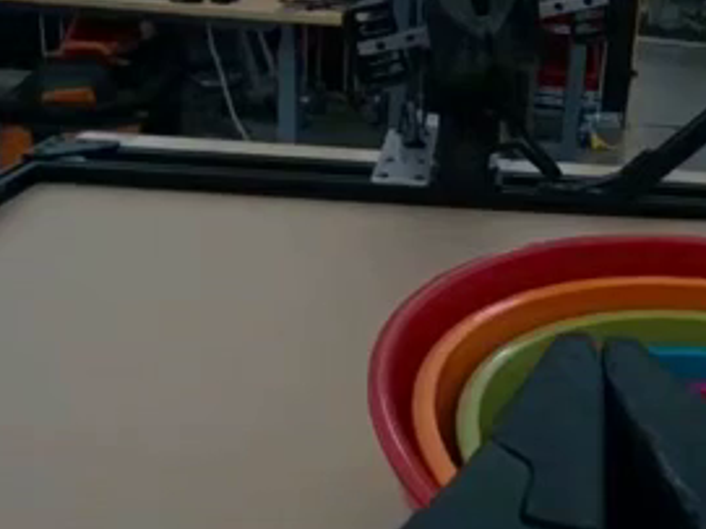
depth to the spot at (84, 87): 109.7 inches.
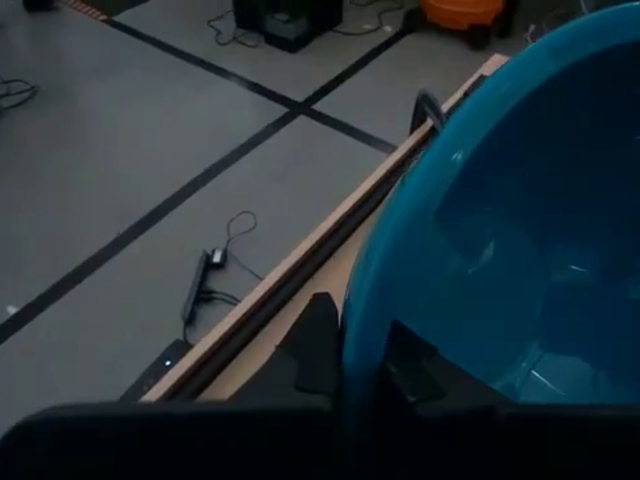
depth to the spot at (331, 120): 83.4 inches.
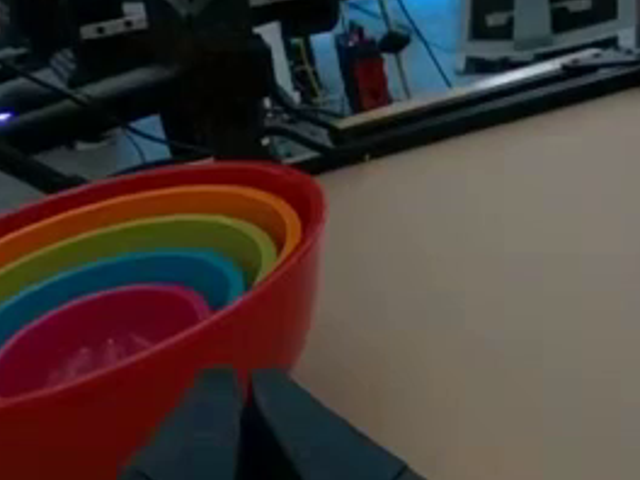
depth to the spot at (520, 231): 21.8 inches.
